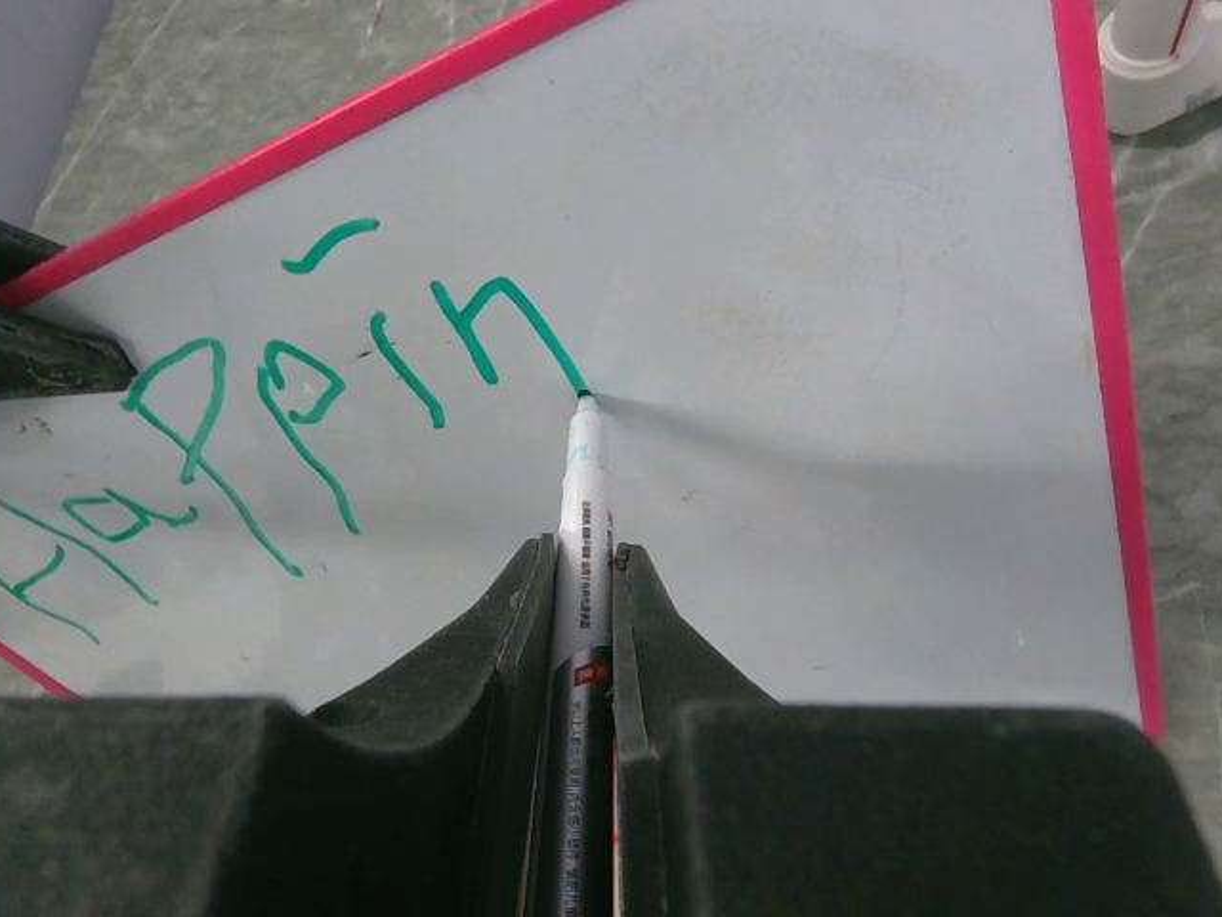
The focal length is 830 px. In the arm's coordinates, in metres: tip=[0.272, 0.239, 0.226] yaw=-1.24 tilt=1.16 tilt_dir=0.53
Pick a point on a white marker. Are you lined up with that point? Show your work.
White marker: at (571, 883)
Spot straight below the gripper: (727, 594)
Gap right in the picture: about 0.024 m, ignoring height (the point only appears left of the landing spot because of the viewpoint)
Gap up in the picture: about -0.040 m
Picture right, in the arm's axes = (cos(yaw), sin(yaw)) = (cos(-1.24), sin(-1.24)) = (0.325, -0.946)
Picture up, in the arm's axes = (-sin(yaw), cos(yaw)) = (0.946, 0.325)
Move = gap right * picture right + gap up * picture up = 0.024 * (0.325, -0.946) + (-0.040) * (0.946, 0.325) = (-0.030, -0.036) m
Target = tip + move = (0.272, 0.239) + (-0.030, -0.036) = (0.242, 0.203) m
Distance to move = sqrt((-0.030)^2 + (-0.036)^2) = 0.047 m
Lined up (within 0.02 m)? 0.047 >= 0.02, so no
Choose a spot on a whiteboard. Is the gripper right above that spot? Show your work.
Whiteboard: at (718, 209)
Spot straight below the gripper: (727, 594)
Gap right in the picture: about 0.026 m
Gap up in the picture: about 0.065 m
Picture right, in the arm's axes = (cos(yaw), sin(yaw)) = (cos(-1.24), sin(-1.24)) = (0.325, -0.946)
Picture up, in the arm's axes = (-sin(yaw), cos(yaw)) = (0.946, 0.325)
Move = gap right * picture right + gap up * picture up = 0.026 * (0.325, -0.946) + 0.065 * (0.946, 0.325) = (0.070, -0.003) m
Target = tip + move = (0.272, 0.239) + (0.070, -0.003) = (0.342, 0.236) m
Distance to move = sqrt(0.070^2 + (-0.003)^2) = 0.070 m
Lined up (within 0.02 m)? 0.070 >= 0.02, so no
